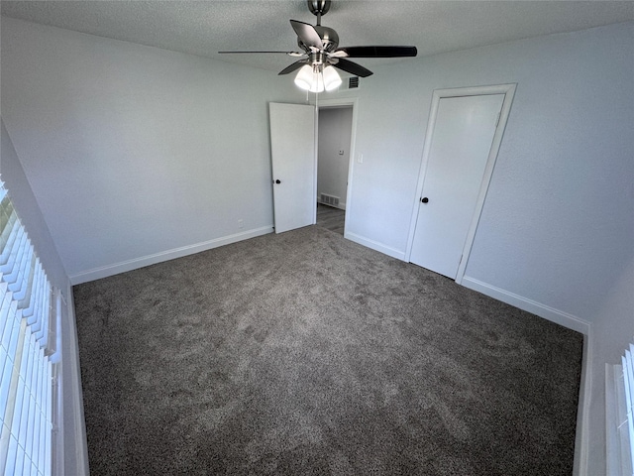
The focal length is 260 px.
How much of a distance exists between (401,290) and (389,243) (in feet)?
2.87

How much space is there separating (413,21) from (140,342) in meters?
3.11

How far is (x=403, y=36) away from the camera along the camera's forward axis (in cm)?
208

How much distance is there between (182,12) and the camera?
1774 mm

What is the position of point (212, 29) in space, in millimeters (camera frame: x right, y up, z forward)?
(-828, 1651, 2049)

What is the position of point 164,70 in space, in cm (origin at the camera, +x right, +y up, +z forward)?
(-155, 171, 264)

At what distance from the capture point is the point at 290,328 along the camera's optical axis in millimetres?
2193

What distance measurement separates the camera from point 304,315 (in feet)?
7.72

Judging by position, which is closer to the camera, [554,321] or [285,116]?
[554,321]

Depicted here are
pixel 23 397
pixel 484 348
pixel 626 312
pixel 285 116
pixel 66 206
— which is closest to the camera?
pixel 23 397

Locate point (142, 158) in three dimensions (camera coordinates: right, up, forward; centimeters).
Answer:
(-186, 85, 275)

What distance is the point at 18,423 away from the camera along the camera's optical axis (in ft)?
2.48

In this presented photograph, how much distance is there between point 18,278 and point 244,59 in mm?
2788

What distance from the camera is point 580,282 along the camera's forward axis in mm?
2164

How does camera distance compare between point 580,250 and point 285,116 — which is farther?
point 285,116

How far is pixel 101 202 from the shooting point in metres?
2.64

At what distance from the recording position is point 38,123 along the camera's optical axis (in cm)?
219

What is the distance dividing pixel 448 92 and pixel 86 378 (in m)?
3.76

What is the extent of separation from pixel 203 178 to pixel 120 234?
109 cm

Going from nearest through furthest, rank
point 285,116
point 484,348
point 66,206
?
point 484,348, point 66,206, point 285,116

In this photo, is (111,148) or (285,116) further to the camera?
(285,116)

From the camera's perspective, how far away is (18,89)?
80.9 inches

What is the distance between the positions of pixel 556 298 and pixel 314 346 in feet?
7.17
